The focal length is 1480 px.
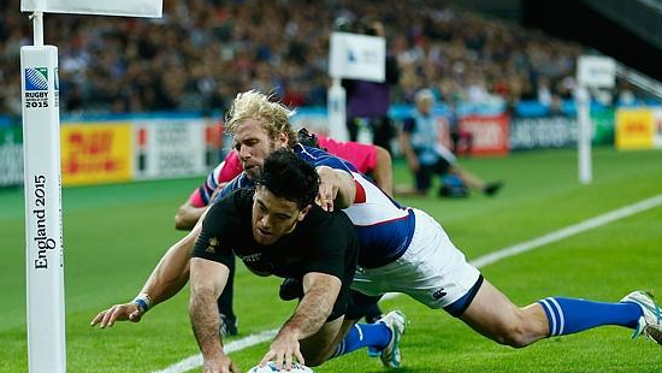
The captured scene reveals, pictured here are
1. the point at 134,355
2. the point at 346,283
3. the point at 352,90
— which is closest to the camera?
the point at 346,283

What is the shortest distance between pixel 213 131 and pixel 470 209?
30.0 feet

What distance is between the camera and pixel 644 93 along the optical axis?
4978 cm

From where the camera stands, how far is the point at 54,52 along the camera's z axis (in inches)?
274

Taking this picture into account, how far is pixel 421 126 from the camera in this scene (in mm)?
23848

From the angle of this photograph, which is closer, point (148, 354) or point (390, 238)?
point (390, 238)

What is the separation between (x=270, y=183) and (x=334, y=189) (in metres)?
0.50

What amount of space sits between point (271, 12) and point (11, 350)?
31.9m

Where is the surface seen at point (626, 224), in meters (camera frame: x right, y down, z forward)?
(3.56, 0.46, 17.80)

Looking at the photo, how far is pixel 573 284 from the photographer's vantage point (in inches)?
494

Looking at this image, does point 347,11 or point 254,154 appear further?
point 347,11

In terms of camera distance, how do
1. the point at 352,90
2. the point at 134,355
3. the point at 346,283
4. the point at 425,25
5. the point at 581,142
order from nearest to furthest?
the point at 346,283
the point at 134,355
the point at 352,90
the point at 581,142
the point at 425,25

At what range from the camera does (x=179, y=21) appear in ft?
121

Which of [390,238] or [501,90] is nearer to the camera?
[390,238]

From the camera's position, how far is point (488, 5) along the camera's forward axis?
54.6 metres

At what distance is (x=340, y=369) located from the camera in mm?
8781

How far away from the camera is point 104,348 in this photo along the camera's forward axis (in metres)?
9.82

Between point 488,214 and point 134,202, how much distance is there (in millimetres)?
6028

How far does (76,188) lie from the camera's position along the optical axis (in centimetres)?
2534

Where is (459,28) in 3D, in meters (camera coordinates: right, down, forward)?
(4.20, -5.19, 48.47)

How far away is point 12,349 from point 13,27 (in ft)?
78.8

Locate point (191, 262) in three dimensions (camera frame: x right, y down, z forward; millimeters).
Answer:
(-655, 360, 6952)

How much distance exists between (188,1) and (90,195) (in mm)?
15177
